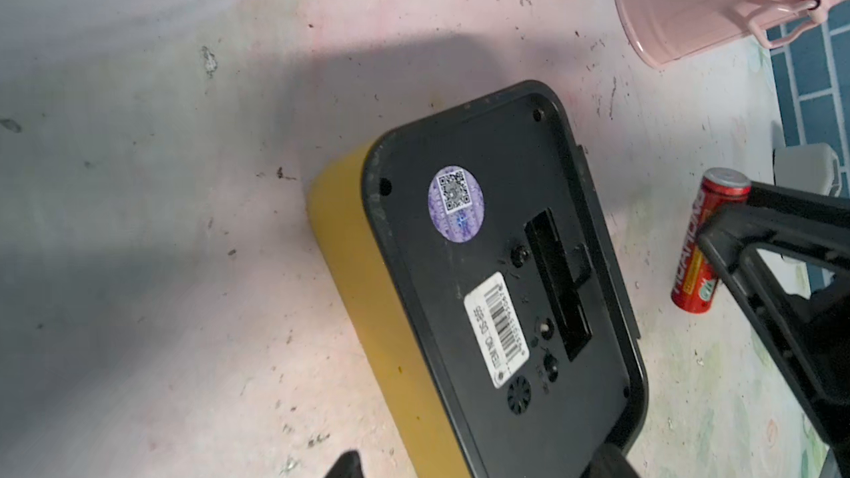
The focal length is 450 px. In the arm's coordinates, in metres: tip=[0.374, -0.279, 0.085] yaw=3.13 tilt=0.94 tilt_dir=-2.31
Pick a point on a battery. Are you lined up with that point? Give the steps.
Battery: at (699, 257)
Where the gripper would land if lowered vertically: (336, 392)
Gap right in the picture ≈ 0.081 m
Gap up in the picture ≈ 0.040 m
Picture right, in the arm's axes = (cos(yaw), sin(yaw)) = (cos(3.13), sin(3.13)) = (-1.000, 0.012)
Picture up, in the arm's axes = (-sin(yaw), cos(yaw)) = (-0.012, -1.000)
Move = gap right · picture right + gap up · picture up = 0.081 · (-1.000, 0.012) + 0.040 · (-0.012, -1.000) = (-0.081, -0.039) m
Target = tip + move = (0.374, -0.279) + (-0.081, -0.039) = (0.293, -0.318) m
Length of the move = √((-0.081)² + (-0.039)²) = 0.090 m
Lined up (within 0.02 m)? 0.090 ≥ 0.02, so no
